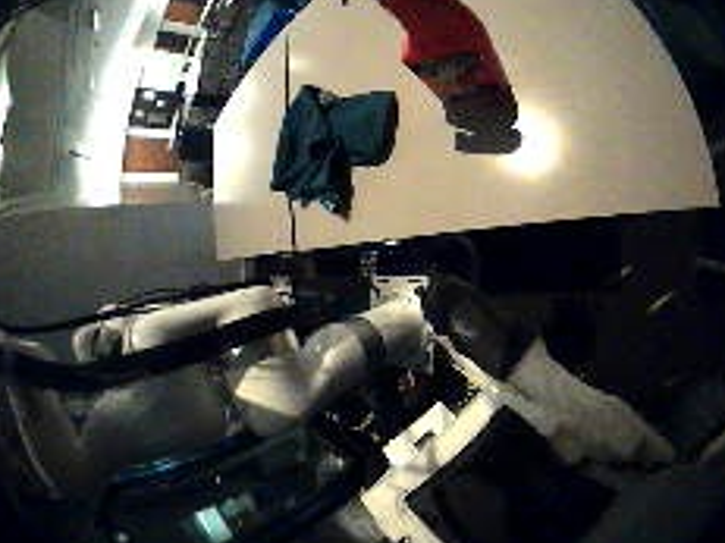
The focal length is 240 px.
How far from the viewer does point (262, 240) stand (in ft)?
2.548

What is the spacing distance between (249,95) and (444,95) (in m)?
0.935

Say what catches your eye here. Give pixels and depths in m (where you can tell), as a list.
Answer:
- red spray bottle [453, 42]
- pale table [607, 105]
- dark teal cloth [331, 142]: 0.434 m

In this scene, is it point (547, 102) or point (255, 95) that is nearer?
point (547, 102)

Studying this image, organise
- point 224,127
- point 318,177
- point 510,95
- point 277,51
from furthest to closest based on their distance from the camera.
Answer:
point 224,127
point 277,51
point 318,177
point 510,95

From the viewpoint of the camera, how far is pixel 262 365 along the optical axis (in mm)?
256

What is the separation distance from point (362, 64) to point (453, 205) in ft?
1.228

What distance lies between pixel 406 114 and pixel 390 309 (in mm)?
341

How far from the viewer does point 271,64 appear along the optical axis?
65.3cm

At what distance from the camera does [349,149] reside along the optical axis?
417 mm

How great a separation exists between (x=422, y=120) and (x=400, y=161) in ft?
0.259

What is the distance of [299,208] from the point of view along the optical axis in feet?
1.968

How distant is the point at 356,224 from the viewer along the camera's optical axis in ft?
1.549

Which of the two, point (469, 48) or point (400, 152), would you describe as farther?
point (400, 152)

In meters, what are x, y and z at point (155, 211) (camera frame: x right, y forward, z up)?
(-1.873, 1.665, 0.503)

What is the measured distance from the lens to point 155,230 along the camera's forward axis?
169.0 cm

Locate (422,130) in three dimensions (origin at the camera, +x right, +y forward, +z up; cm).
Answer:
(9.8, 34.2, 23.0)

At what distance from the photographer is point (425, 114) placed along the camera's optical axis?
13.09 inches
